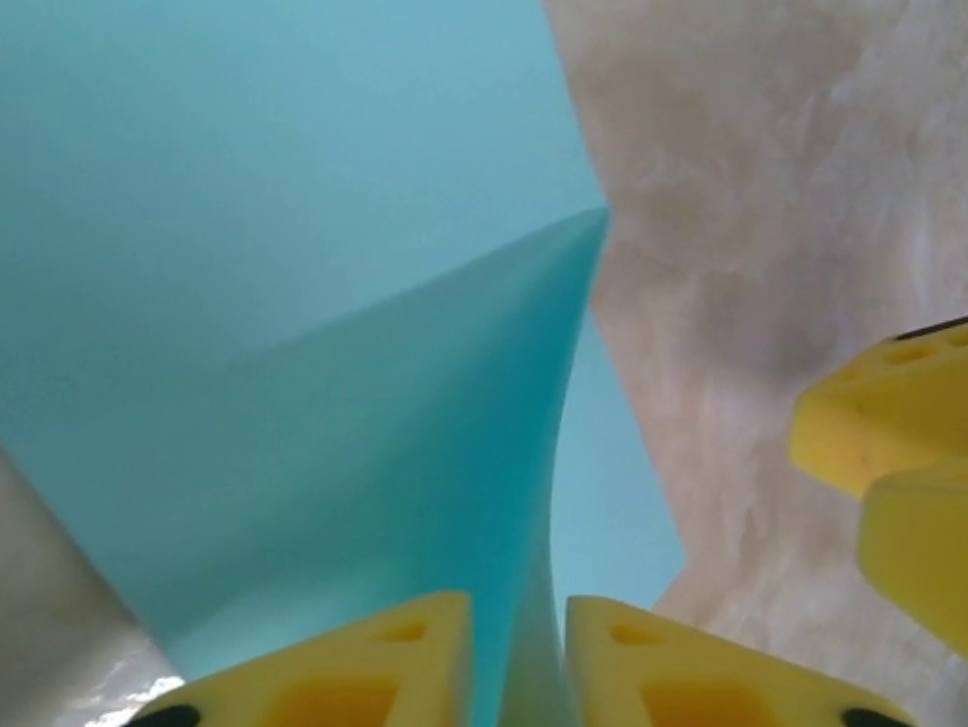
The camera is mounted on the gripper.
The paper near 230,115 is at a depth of 10 cm.
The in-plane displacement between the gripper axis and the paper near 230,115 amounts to 4 cm to the left and 6 cm up.
